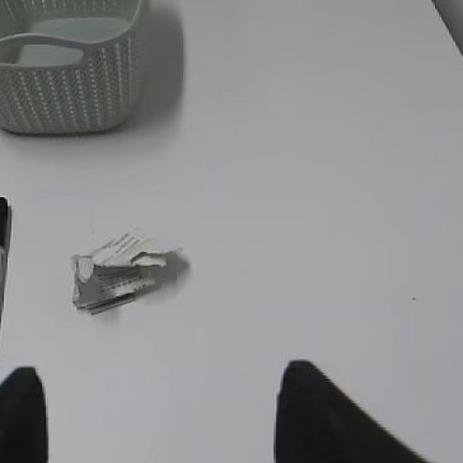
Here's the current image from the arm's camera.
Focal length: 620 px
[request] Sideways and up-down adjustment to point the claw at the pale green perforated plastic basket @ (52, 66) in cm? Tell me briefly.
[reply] Slide 7.2 cm to the left and 2.7 cm up.
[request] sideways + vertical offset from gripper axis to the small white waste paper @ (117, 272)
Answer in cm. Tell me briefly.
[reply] Shift 2.5 cm to the left and 9.1 cm down.
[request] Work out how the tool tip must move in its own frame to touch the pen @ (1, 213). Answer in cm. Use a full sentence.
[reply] Move the gripper 11.1 cm to the left, 7.0 cm down and 33.9 cm forward.
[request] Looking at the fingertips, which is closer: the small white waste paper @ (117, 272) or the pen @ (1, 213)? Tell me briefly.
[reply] The closer one is the small white waste paper.
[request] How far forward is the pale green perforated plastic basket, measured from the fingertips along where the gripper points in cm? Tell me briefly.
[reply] 37.6 cm or so.
